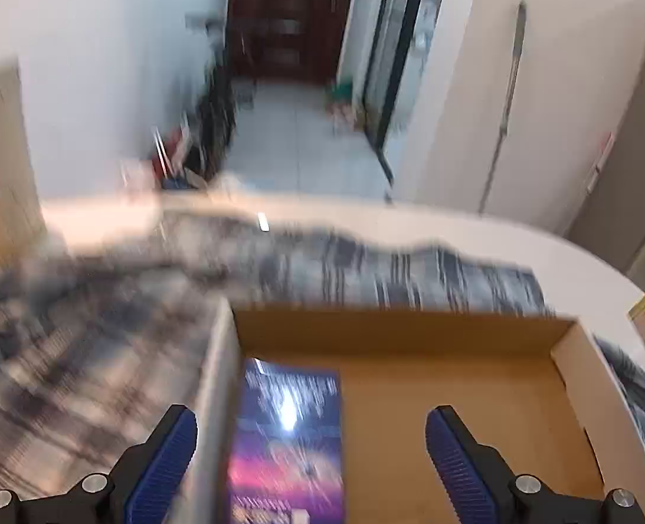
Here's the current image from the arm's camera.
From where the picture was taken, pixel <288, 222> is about 12.6 inches away.
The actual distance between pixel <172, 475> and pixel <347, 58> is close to 150.2 inches.
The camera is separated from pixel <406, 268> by 11.7 inches.
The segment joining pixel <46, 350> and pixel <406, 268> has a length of 10.6 inches.
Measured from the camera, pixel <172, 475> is 3.1 inches away.
